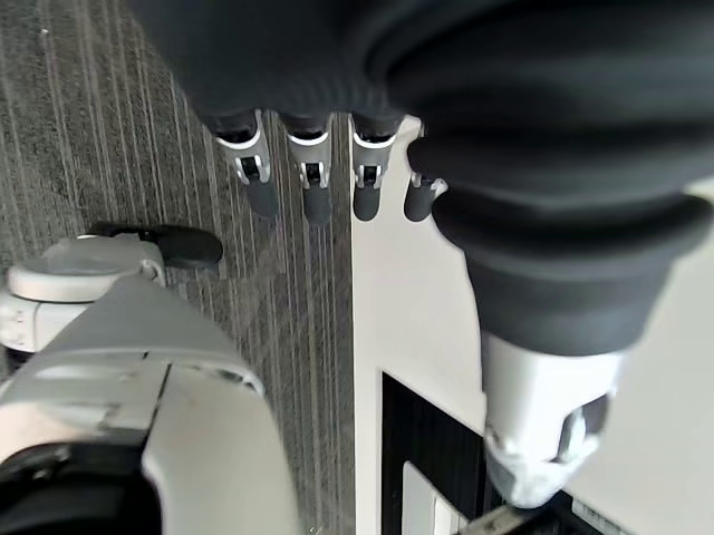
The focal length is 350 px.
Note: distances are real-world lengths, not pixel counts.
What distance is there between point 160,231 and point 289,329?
11.24 inches

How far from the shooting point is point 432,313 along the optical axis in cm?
52.2

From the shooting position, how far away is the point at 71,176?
50.1 centimetres

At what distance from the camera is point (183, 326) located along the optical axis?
0.472 ft

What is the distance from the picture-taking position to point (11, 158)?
464 millimetres

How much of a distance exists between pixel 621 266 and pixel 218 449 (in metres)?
0.104

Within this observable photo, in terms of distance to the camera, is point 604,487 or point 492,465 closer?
point 492,465

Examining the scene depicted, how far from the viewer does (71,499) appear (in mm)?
84

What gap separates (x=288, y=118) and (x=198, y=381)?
9.5 centimetres

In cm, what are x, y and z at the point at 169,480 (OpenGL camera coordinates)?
(-4.8, -4.9, -8.5)

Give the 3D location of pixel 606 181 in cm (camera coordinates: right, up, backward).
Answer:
(3.3, 1.4, -4.6)

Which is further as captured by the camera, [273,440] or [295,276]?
[295,276]

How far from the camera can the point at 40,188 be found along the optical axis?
19.12 inches

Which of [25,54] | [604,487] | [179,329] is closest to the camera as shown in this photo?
[179,329]

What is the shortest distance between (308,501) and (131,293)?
30.38 inches

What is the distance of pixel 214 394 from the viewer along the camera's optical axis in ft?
0.369

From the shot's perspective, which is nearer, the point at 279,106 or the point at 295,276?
the point at 279,106

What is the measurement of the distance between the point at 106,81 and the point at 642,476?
2.612 feet

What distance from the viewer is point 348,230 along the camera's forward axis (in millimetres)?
718

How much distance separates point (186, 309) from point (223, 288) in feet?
1.601

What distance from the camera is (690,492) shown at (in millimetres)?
258

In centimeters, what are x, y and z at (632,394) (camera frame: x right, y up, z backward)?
(23.0, -9.2, -29.1)

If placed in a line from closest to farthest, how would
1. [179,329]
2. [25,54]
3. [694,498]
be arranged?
1. [179,329]
2. [694,498]
3. [25,54]
